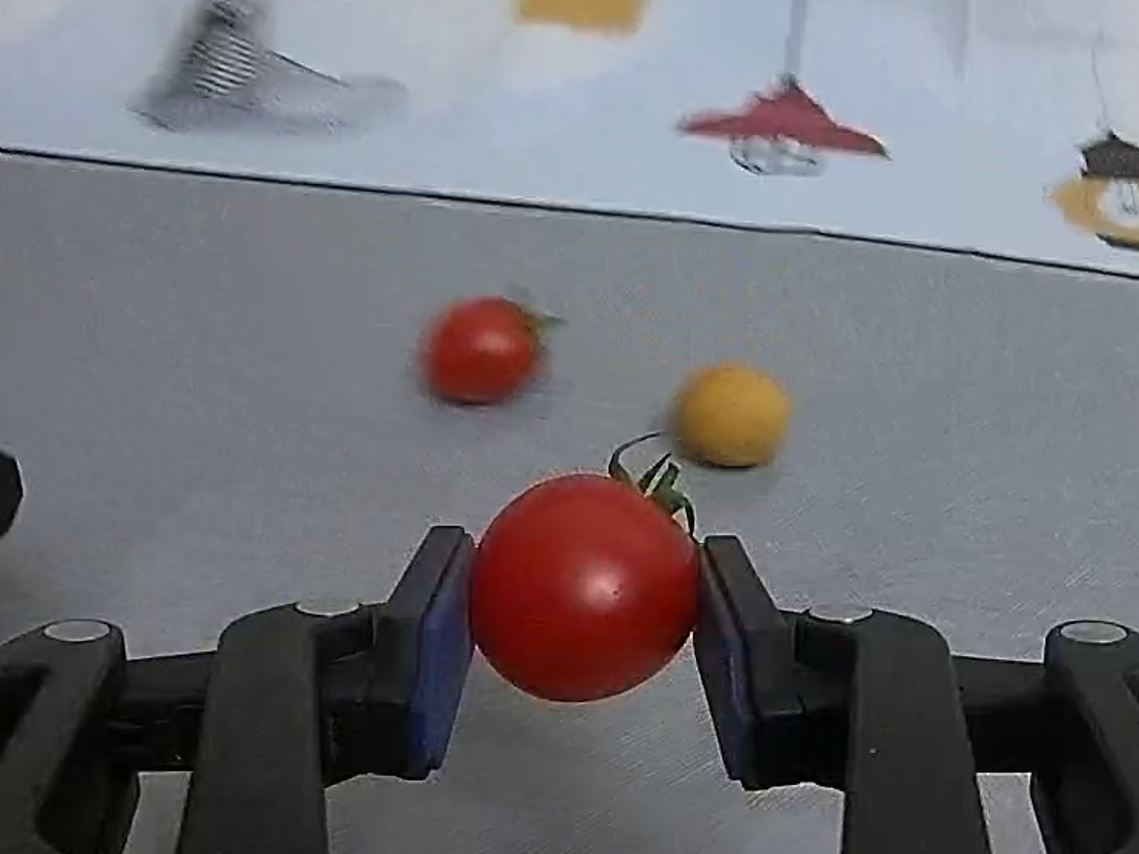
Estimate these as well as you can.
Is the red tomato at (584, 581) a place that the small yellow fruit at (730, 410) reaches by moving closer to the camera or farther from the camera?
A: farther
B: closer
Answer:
B
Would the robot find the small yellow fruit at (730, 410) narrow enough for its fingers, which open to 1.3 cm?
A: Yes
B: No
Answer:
B
